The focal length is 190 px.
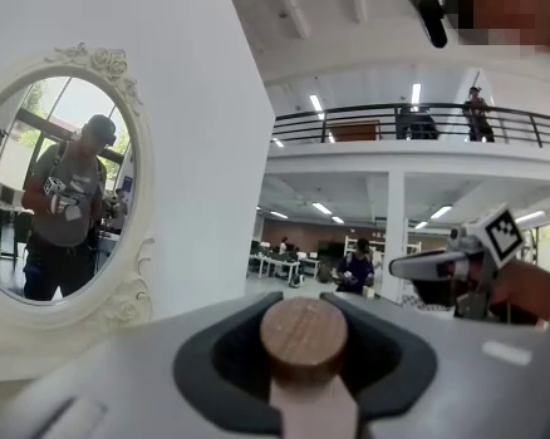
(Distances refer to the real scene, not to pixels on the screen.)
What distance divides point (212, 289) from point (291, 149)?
271.0cm

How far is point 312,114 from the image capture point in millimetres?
3289

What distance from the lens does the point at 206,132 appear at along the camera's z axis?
2.287 feet

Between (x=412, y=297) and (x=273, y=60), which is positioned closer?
(x=412, y=297)

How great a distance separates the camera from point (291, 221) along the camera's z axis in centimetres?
633.7

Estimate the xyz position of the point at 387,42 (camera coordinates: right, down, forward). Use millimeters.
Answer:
(2205, -3577, 2430)

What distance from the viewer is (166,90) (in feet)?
1.67

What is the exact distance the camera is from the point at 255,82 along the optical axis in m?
0.93

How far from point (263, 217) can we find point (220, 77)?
582.5cm

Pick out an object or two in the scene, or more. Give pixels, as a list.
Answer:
- wooden cap (304,340)

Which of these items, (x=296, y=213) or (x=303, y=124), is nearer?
(x=303, y=124)

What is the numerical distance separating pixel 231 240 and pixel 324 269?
555.2 centimetres

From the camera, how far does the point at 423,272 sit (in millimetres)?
201

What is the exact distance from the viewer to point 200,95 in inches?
24.80

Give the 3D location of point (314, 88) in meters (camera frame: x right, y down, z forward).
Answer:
(1.051, -3.677, 4.464)

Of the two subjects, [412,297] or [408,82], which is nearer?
[412,297]

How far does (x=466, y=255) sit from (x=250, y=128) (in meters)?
1.02

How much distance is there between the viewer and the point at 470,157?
1702 millimetres
